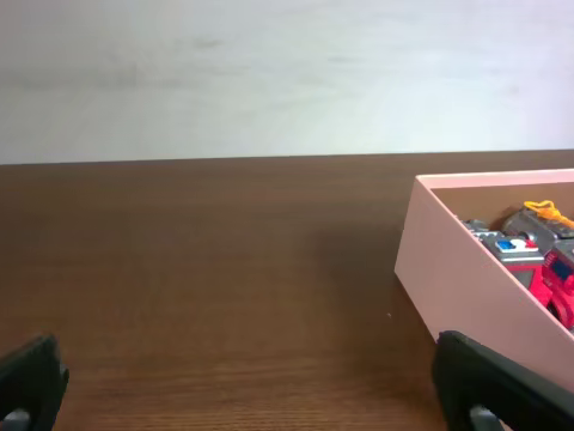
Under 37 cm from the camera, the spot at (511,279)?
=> yep
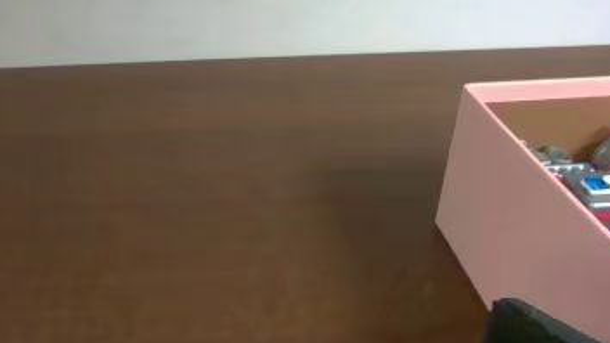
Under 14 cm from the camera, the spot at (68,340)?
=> nope
